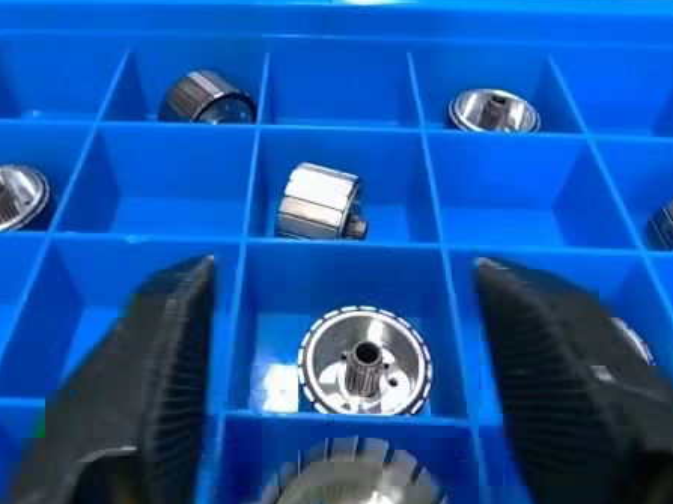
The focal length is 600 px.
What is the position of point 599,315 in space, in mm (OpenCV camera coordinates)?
(34, 8, 81)

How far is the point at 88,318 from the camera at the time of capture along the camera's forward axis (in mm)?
170

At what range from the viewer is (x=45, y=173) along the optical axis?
18.3cm

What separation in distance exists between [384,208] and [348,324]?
5.9cm

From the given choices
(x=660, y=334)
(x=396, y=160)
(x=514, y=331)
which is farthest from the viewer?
(x=396, y=160)

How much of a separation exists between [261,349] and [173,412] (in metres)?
0.106

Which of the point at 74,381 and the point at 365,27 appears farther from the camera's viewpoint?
the point at 365,27

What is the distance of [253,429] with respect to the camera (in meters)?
0.129

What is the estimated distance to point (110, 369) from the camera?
6.6 centimetres

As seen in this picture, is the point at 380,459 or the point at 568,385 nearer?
the point at 568,385

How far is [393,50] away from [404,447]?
0.132 metres

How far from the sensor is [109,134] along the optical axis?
0.585 feet

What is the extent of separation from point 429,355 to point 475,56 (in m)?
0.106

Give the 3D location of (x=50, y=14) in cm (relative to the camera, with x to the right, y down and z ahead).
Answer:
(-9.7, -8.1, 18.7)

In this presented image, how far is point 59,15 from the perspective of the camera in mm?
188

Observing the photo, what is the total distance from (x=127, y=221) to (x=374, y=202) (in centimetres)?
8.4

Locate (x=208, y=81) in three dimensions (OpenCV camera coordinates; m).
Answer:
(-0.043, -0.057, 0.193)

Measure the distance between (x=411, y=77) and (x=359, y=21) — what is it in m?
0.026

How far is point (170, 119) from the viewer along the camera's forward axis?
195mm

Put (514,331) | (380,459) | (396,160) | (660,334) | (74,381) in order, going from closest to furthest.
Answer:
(74,381) → (514,331) → (380,459) → (660,334) → (396,160)

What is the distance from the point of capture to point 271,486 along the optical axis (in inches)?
4.89

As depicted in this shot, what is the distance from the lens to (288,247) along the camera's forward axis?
0.161 metres
